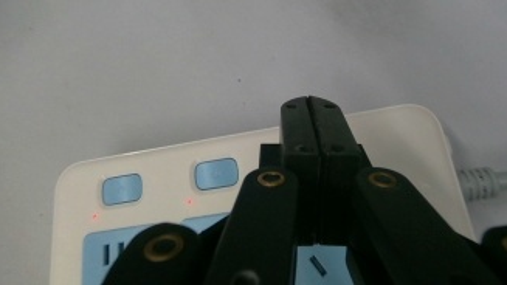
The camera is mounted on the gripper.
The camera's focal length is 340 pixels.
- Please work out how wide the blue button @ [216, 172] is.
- About 11 mm
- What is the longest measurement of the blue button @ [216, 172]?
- About 18 mm
